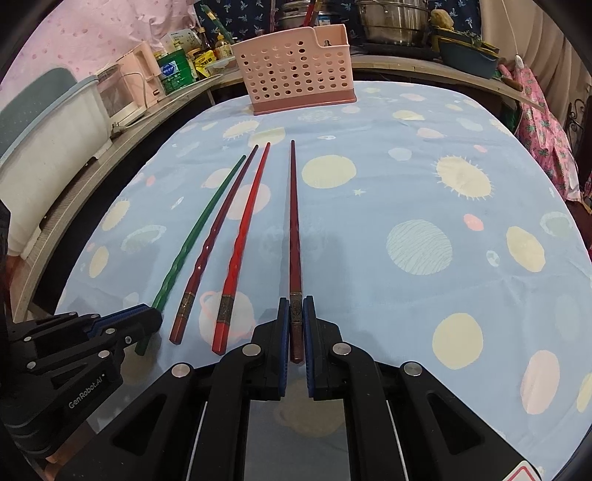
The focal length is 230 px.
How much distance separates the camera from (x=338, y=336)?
8.8 cm

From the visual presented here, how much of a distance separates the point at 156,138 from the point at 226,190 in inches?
14.40

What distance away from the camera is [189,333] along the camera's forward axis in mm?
141

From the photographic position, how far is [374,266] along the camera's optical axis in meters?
0.144

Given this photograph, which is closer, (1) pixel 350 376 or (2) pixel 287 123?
(1) pixel 350 376

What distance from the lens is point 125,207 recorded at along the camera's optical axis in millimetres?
275

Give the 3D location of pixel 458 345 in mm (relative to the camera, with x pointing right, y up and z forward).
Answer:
(94, -56, 100)

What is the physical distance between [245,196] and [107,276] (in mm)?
189

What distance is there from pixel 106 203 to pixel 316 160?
397 millimetres

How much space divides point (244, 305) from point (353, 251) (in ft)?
0.270

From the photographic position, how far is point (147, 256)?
0.647 ft

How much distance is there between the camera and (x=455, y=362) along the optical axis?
3.75 inches

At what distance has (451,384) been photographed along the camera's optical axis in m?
0.089

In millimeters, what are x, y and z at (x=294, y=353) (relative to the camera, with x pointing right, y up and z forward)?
(-2, -55, 112)

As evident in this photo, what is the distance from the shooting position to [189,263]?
0.179m

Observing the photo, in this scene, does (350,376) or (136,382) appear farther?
(136,382)

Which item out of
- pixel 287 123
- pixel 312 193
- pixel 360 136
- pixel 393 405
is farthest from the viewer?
pixel 287 123

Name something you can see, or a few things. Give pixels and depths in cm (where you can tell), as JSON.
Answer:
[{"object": "white tub", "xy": [44, 133]}, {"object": "dark brown chopstick", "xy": [293, 221], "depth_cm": 17.7}, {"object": "green canister", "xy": [173, 70], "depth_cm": 53.3}, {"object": "pink kettle", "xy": [142, 79]}]
